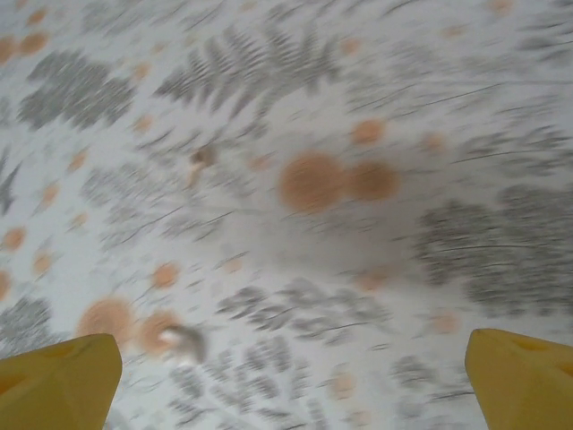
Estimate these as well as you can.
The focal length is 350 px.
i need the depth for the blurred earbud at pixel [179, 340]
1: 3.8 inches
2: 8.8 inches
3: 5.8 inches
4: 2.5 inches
2
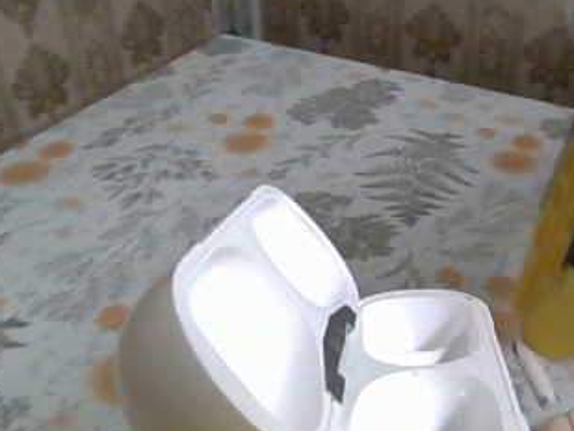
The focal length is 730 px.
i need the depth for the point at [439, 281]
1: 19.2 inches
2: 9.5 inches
1
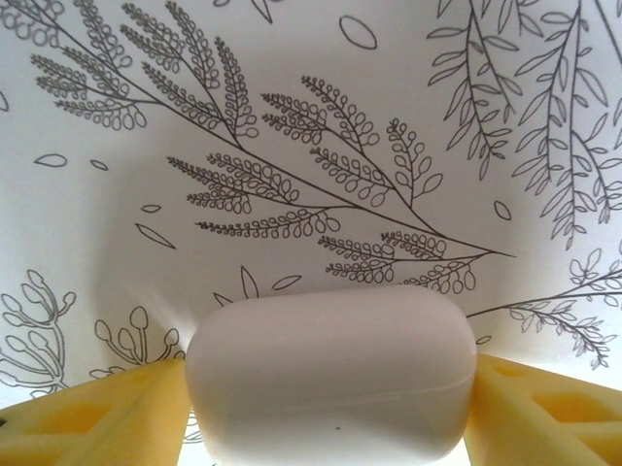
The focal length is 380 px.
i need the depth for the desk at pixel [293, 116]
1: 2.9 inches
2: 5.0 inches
1
